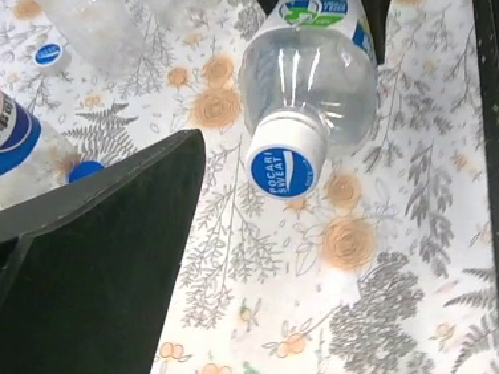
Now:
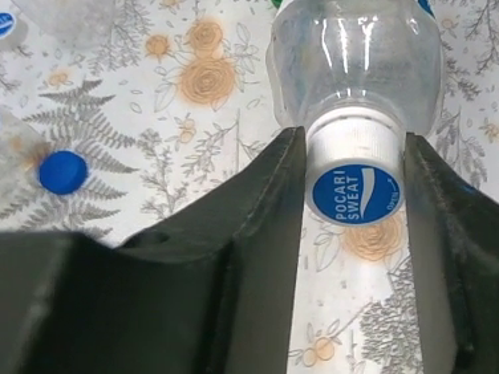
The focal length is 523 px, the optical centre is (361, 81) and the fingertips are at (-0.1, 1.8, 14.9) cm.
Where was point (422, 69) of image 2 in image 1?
[351, 91]
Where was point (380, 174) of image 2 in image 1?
[296, 156]
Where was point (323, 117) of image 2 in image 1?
[267, 117]
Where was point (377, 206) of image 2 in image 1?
[298, 182]
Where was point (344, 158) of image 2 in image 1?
[272, 143]
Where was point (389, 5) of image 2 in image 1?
[328, 42]
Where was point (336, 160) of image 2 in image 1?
[266, 145]
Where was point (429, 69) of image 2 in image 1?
[357, 92]
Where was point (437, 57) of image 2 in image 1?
[366, 84]
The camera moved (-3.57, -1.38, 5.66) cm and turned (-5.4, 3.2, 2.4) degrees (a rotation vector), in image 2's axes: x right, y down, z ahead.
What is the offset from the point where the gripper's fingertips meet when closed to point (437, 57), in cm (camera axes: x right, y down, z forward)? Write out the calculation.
In image 1: (366, 84)
Lens distortion: small
With the camera's turn undone = (366, 84) rotated by (5.4, -3.2, -2.4) degrees = (336, 35)
Shift in x = 336 − 437 = -101 px
Pixels from centre = 336 − 361 = -25 px
Depth = (focal length × move right − pixels from centre × move ahead) ÷ shift = (523 × (-3.57) − (-25) × 5.66) ÷ (-101) = (-1867.11 − (-141.5)) ÷ (-101) = -1725.61 ÷ (-101) = 17.1 cm
Right of the camera = (x − centre x) × depth ÷ focal length = (437 − 361) × 17.1 ÷ 523 = 2.5 cm
Down from the camera = (y − centre y) × depth ÷ focal length = (57 − 81) × 17.1 ÷ 523 = -0.8 cm
From the fingertips = (right, down, depth) − fingertips = (2.5, -0.8, 17.1) − (-0.1, 1.8, 14.9) = (2.6, -2.6, 2.2) cm
Between the fingers? no
